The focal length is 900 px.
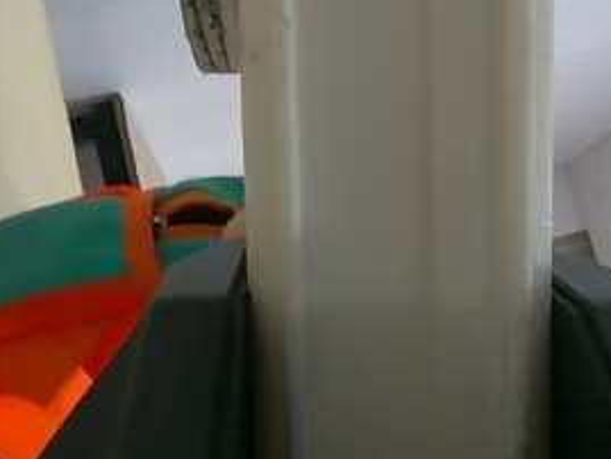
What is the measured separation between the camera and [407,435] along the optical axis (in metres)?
0.077

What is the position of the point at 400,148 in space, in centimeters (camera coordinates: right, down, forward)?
(0.8, -0.7, 7.7)

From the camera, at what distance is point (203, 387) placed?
0.224 ft

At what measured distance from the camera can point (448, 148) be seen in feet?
0.251

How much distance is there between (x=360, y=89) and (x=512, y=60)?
0.043 ft

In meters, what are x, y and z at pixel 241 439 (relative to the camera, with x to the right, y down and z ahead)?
(-0.005, 0.017, 0.073)

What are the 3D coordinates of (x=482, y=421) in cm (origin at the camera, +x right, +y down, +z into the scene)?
(1.5, 1.6, 7.7)

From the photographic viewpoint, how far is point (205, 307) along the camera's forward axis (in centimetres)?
7.7

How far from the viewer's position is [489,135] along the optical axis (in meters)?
0.076

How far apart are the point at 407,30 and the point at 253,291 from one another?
0.027m

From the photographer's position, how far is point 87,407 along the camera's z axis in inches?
2.67

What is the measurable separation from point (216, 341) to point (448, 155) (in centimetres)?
2.5

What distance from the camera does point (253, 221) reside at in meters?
0.079

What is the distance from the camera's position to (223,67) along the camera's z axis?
3.56 inches

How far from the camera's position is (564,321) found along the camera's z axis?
3.01 inches
